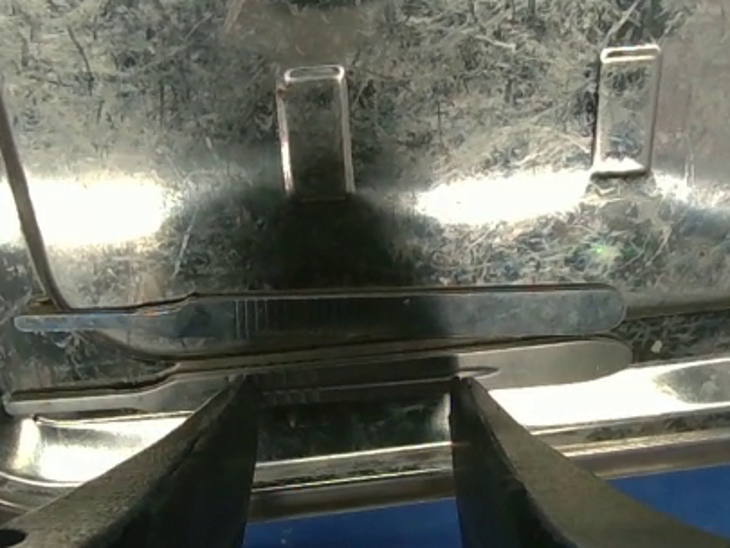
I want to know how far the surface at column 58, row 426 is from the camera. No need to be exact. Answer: 15 cm
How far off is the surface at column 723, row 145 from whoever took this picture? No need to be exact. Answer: 14 cm
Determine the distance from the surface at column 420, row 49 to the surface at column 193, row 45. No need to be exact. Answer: 4 cm
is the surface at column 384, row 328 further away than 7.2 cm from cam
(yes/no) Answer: yes
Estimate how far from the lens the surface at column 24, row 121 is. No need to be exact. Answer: 13 cm
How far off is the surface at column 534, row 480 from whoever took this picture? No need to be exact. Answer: 9 cm
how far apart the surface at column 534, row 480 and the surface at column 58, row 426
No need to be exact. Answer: 10 cm
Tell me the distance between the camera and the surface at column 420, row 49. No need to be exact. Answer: 13 cm
